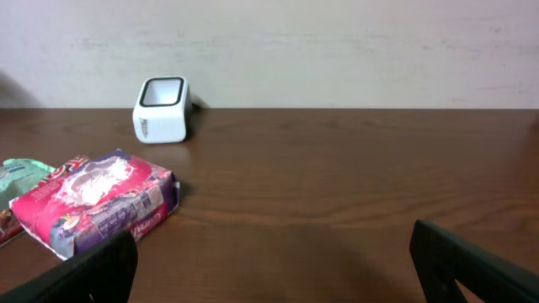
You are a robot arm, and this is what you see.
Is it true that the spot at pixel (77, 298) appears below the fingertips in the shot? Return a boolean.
true
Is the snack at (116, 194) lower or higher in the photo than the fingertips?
higher
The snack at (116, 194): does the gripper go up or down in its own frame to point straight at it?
down
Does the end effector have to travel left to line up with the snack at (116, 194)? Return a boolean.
true
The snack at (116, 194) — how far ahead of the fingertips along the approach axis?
roughly 6.5in
